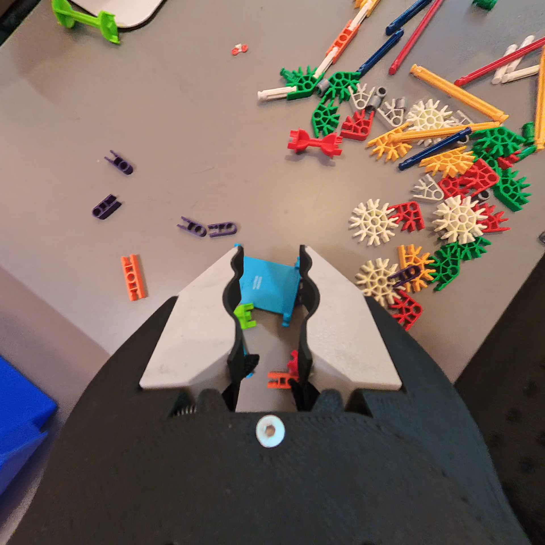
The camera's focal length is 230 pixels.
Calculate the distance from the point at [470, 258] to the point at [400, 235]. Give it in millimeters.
55 mm
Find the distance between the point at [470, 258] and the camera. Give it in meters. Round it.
0.18 m
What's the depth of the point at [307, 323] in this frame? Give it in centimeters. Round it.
8 cm
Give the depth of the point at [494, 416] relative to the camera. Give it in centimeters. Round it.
16 cm
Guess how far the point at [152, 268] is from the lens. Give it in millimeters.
194 mm
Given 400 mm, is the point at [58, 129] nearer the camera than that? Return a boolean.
True
